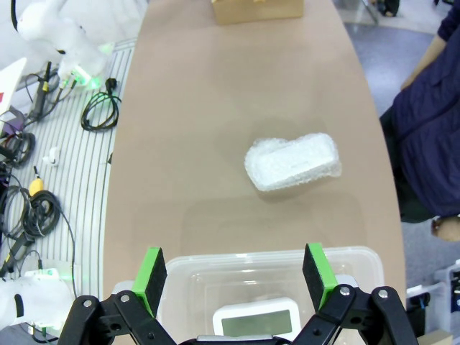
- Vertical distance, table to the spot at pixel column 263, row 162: 3.3 inches
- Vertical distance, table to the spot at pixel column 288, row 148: 3.3 inches
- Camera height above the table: 18.6 inches
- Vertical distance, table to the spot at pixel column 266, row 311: 2.0 inches
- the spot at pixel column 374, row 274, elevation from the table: 4.0 inches
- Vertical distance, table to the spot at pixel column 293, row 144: 3.3 inches
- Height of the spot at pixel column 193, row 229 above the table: 0.0 inches
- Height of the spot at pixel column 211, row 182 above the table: 0.0 inches
